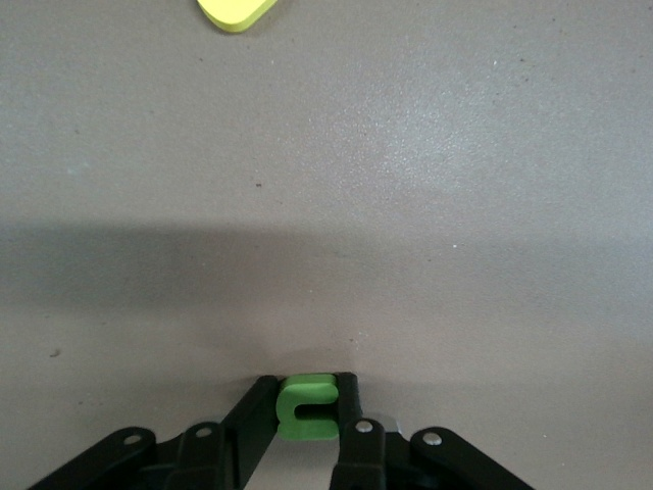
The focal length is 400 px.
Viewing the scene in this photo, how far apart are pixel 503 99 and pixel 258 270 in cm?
11.3

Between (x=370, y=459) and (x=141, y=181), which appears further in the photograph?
(x=141, y=181)

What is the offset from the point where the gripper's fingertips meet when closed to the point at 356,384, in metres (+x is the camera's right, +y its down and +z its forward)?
(0.021, -0.011, -0.014)

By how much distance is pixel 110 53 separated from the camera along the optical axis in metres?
0.134

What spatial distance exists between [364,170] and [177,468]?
0.109 meters

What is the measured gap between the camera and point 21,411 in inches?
5.80

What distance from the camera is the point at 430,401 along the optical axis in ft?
0.530

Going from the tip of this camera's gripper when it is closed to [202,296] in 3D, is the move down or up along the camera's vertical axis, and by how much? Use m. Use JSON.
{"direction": "up", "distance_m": 0.045}

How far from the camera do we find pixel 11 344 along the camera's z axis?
5.66 inches

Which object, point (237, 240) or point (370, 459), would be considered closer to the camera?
point (370, 459)

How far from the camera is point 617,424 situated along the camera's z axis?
0.171 metres

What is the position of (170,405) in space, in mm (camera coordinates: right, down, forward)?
(-62, 61, 152)

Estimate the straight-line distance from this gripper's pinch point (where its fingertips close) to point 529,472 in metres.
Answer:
0.103

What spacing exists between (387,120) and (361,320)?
0.076 m

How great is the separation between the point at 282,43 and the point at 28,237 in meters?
0.114

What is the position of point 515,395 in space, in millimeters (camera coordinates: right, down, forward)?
(78, 61, 165)

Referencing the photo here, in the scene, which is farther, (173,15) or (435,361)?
(435,361)

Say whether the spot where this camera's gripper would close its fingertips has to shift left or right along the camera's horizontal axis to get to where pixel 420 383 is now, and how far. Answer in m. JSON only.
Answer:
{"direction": "right", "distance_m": 0.047}

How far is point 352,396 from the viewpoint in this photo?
0.459 ft

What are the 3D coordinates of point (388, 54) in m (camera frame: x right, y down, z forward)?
(0.021, -0.071, 0.143)

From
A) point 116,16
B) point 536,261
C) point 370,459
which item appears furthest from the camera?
point 536,261

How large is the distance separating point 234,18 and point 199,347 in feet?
0.384

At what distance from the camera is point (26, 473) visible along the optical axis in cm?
15.0

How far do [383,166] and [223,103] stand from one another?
62 mm

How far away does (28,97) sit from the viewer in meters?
0.134

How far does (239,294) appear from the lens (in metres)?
0.149

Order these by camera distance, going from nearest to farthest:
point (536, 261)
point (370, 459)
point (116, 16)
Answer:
1. point (370, 459)
2. point (116, 16)
3. point (536, 261)
